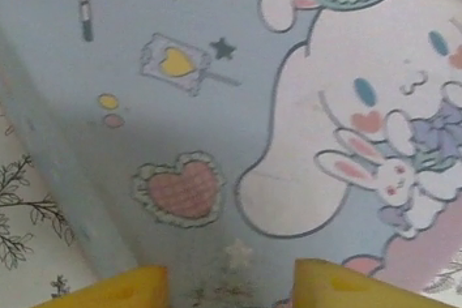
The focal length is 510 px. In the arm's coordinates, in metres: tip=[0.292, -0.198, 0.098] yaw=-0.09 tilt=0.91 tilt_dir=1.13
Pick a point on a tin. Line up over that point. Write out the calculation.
Tin: at (232, 88)
Where the gripper would land: (218, 288)
Gap right in the picture ~ 0.004 m
Gap up in the picture ~ 0.044 m
Picture right, in the arm's axes = (cos(yaw), sin(yaw)) = (cos(-0.09), sin(-0.09)) = (0.996, -0.090)
Picture up, in the arm's axes = (-sin(yaw), cos(yaw)) = (0.090, 0.996)
Move = gap right * picture right + gap up * picture up = 0.004 * (0.996, -0.090) + 0.044 * (0.090, 0.996) = (0.008, 0.043) m
Target = tip + move = (0.292, -0.198) + (0.008, 0.043) = (0.300, -0.155) m
Length of the move = sqrt(0.008**2 + 0.043**2) = 0.044 m
Lined up before the move (within 0.02 m)? 0.044 >= 0.02, so no
